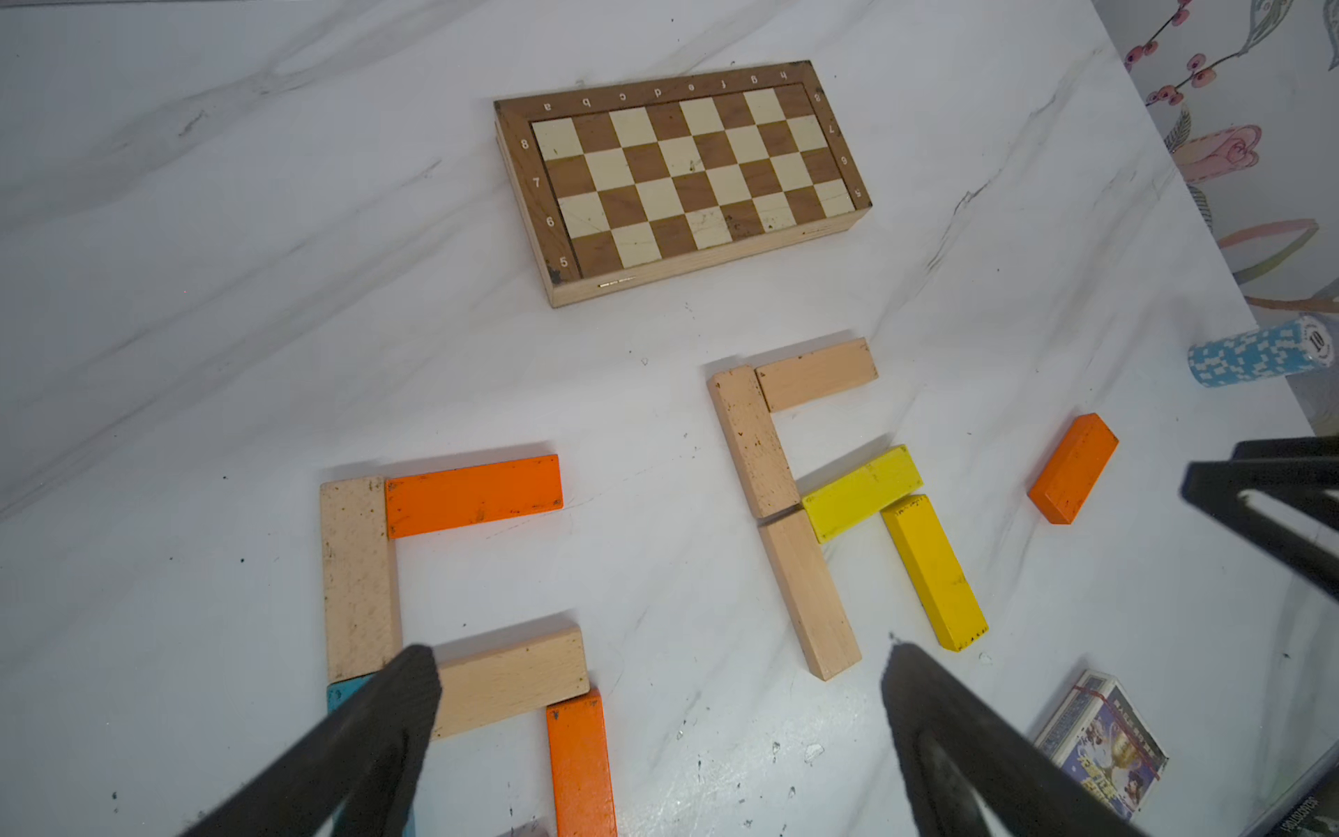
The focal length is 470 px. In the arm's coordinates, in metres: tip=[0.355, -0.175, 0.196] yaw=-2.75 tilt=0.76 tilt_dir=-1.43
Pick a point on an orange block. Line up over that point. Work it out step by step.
Orange block: at (439, 501)
Going straight down, the gripper lands at: (591, 589)
Gap right in the picture: about -0.083 m
Gap up in the picture: about 0.044 m
Picture right, in the arm's axes = (cos(yaw), sin(yaw)) = (cos(-2.75), sin(-2.75)) = (-0.924, -0.382)
Picture up, in the arm's axes = (-sin(yaw), cos(yaw)) = (0.382, -0.924)
Move = gap right * picture right + gap up * picture up = -0.083 * (-0.924, -0.382) + 0.044 * (0.382, -0.924) = (0.094, -0.009) m
Goal = tip + move = (0.355, -0.175) + (0.094, -0.009) = (0.449, -0.184) m
Distance to move = sqrt(0.094^2 + (-0.009)^2) = 0.094 m
Lined up already (within 0.02 m)? 0.094 >= 0.02, so no
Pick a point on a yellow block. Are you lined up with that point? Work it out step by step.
Yellow block: at (955, 614)
Going straight down, the gripper lands at: (591, 589)
Gap right in the picture: about 0.235 m
Gap up in the picture: about -0.019 m
Picture right, in the arm's axes = (cos(yaw), sin(yaw)) = (cos(-2.75), sin(-2.75)) = (-0.924, -0.382)
Picture up, in the arm's axes = (-sin(yaw), cos(yaw)) = (0.382, -0.924)
Move = gap right * picture right + gap up * picture up = 0.235 * (-0.924, -0.382) + (-0.019) * (0.382, -0.924) = (-0.224, -0.072) m
Goal = tip + move = (0.355, -0.175) + (-0.224, -0.072) = (0.131, -0.247) m
Distance to move = sqrt((-0.224)^2 + (-0.072)^2) = 0.235 m
Lined up (within 0.02 m)? 0.235 >= 0.02, so no
